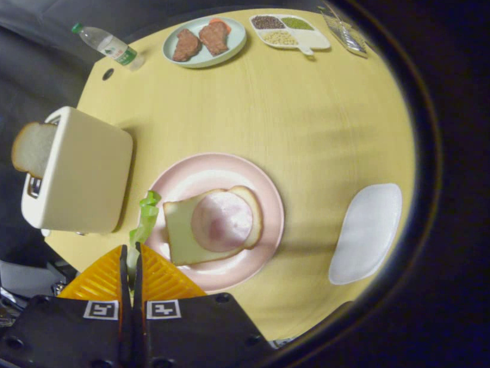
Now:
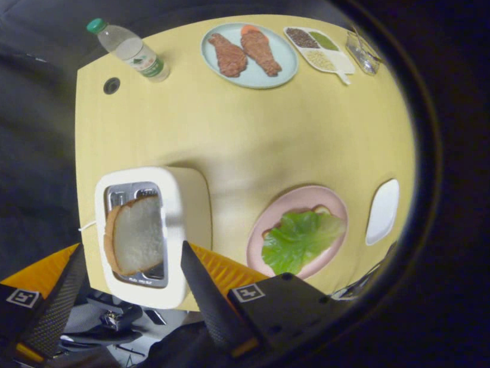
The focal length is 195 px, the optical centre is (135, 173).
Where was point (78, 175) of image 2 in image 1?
hidden
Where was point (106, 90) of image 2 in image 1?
[104, 77]
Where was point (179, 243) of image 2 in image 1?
[53, 154]
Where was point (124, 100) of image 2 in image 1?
[111, 84]
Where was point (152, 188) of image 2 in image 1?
[59, 120]
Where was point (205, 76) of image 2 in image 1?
[166, 63]
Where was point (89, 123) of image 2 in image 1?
[86, 100]
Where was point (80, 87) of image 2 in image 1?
[91, 76]
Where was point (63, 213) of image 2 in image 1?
hidden
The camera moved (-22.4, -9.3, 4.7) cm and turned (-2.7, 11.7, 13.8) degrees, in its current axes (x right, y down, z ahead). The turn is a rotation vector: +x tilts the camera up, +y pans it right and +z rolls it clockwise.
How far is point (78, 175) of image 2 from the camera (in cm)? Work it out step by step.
Same point in image 1: hidden, so can't triangulate
Depth by eye ≈ 50.5 cm
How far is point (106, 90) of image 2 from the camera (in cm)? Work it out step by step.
Same point in image 1: (104, 77)
Lens distortion: too large to triangulate
Depth by eye ≈ 46.9 cm
